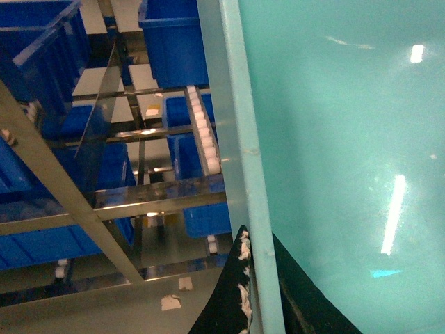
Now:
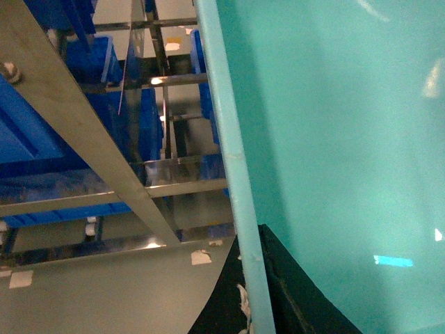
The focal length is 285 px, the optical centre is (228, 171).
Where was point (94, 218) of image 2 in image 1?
[64, 261]
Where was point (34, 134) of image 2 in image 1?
[9, 169]
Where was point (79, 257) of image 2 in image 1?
[47, 300]
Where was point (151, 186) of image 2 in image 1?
[99, 209]
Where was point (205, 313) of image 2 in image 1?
on the gripper
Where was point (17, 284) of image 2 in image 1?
out of view
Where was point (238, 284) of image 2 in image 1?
on the gripper
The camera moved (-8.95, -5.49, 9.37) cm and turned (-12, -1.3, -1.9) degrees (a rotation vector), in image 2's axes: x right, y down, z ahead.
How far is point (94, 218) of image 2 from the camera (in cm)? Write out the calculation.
Match in image 1: (64, 261)
Lens distortion: small
With the camera's turn undone = (64, 261) rotated by (12, 1.3, 1.9) degrees = (77, 193)
Shift in y = 193 - 218 = -25 px
Pixels from centre = 193 - 171 = 22 px
Depth = (focal length * move down - pixels from centre * move ahead) / shift = (285 * (-5.49) - 22 * 9.37) / (-25) = (-1564.65 - 206.14) / (-25) = -1770.79 / (-25) = 70.8 cm
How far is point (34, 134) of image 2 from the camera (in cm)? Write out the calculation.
Match in image 1: (9, 169)
Lens distortion: small
With the camera's turn undone = (9, 169) rotated by (12, 1.3, 1.9) degrees = (15, 102)
Shift in y = 102 - 134 = -32 px
Pixels from centre = 102 - 171 = -69 px
Depth = (focal length * move down - pixels from centre * move ahead) / shift = (285 * (-5.49) - (-69) * 9.37) / (-32) = (-1564.65 - (-646.53)) / (-32) = -918.12 / (-32) = 28.7 cm
